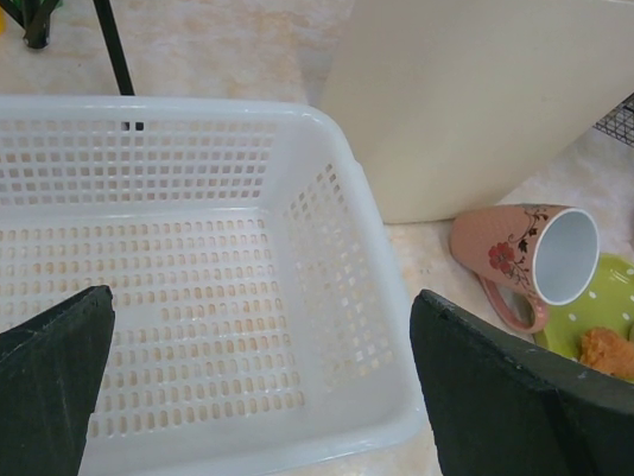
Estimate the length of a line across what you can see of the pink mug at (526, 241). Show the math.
True span ≈ 9.7 cm
Endpoints: (499, 206), (571, 300)
Apparent span = √((571 − 499)² + (300 − 206)²) = 118 px
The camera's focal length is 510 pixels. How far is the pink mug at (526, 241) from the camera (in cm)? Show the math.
Distance = focal length × true span ÷ apparent span = 510 × 9.7 ÷ 118 = 41.9 cm
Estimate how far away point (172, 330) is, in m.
0.400
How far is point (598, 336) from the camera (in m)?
0.446
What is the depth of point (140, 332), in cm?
39.3
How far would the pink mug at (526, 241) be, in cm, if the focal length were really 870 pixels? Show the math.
Distance = focal length × true span ÷ apparent span = 870 × 9.7 ÷ 118 = 71.5 cm
